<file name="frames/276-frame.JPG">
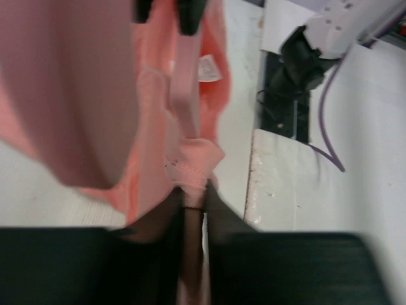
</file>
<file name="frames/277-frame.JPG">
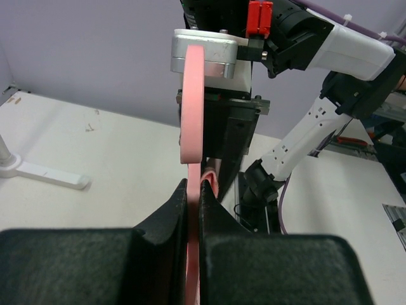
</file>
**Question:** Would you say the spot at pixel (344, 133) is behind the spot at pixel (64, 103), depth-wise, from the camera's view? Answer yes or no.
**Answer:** yes

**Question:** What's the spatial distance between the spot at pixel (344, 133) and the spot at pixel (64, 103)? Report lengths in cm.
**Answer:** 107.5

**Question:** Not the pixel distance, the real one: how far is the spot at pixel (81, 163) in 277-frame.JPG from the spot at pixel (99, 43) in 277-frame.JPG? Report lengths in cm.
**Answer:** 34.5

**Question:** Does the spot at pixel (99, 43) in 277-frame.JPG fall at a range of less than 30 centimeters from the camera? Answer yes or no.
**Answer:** no

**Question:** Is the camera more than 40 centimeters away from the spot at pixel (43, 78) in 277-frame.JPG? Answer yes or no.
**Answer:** yes

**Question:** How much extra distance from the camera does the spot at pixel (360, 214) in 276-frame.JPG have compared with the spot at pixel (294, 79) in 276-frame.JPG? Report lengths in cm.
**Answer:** 7.5

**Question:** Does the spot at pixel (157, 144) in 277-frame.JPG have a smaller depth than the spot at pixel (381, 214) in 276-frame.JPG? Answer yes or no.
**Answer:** no

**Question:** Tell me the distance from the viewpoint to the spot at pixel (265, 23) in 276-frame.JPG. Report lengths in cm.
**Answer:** 59.0

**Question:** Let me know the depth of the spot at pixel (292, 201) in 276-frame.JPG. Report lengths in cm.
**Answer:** 44.5

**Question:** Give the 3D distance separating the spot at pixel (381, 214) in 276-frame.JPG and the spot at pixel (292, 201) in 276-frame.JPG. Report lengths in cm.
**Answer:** 20.9

